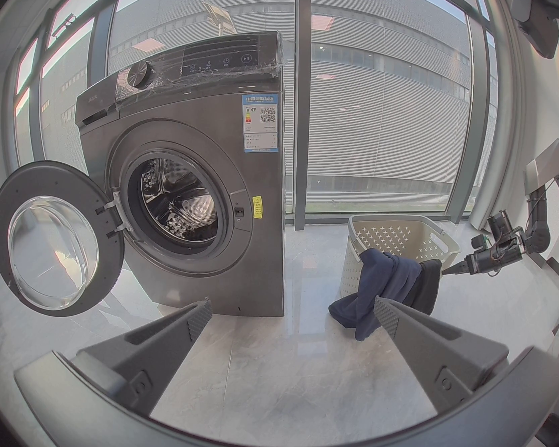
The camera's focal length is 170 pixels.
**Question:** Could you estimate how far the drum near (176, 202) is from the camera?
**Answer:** 0.729 m

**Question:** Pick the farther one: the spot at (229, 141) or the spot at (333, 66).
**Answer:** the spot at (333, 66)

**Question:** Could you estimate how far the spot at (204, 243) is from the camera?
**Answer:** 0.537 m

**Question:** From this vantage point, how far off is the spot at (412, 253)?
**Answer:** 0.653 m

